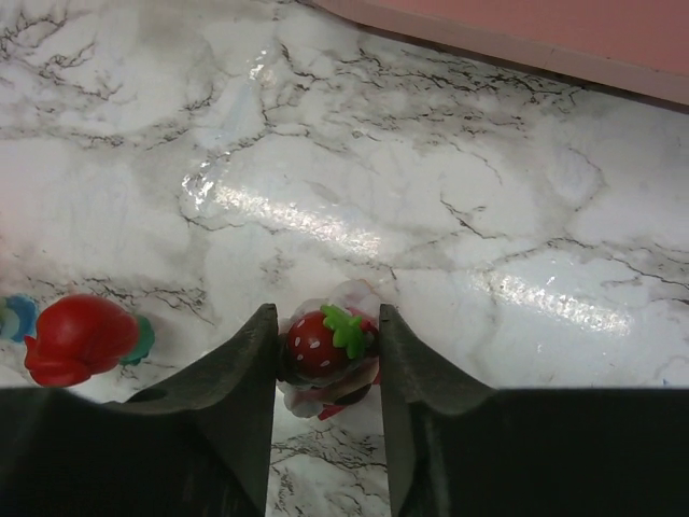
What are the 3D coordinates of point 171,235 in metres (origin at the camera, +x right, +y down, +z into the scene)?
(-0.086, -0.012, 0.207)

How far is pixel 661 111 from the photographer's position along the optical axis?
18.1cm

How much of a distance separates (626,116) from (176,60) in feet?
0.716

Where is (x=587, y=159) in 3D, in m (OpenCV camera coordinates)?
(0.105, -0.044, 0.183)

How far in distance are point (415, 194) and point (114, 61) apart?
0.176 metres

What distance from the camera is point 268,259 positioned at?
19.8 cm

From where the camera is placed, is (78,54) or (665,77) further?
(78,54)

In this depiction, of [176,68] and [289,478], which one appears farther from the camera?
[176,68]

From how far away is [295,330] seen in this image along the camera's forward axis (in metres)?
0.132

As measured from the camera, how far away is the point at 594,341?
173 mm

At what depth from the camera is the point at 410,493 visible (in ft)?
0.237

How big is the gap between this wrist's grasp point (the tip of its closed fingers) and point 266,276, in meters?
0.059

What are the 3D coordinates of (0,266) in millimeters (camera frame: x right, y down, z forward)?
(-182, 3, 219)

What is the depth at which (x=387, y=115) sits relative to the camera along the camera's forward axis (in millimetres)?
198

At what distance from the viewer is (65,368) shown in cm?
15.4

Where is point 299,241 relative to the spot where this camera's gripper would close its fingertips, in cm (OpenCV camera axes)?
(-1.6, -2.8, 4.8)

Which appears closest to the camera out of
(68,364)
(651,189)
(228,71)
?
(68,364)

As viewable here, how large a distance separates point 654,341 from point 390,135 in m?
0.142

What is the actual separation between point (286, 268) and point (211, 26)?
0.135m

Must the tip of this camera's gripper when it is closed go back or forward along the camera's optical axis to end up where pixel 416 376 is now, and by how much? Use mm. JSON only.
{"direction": "back", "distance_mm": 65}

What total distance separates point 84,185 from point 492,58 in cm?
21.2

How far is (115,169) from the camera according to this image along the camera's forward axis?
216mm

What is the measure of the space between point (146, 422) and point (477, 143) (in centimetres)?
18.0

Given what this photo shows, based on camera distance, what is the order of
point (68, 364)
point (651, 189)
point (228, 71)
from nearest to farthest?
point (68, 364) < point (651, 189) < point (228, 71)

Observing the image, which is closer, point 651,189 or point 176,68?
point 651,189

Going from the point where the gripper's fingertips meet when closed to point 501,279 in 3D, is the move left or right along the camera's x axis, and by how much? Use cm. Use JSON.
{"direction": "right", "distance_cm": 7.2}

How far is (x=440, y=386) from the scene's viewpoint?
0.078 meters
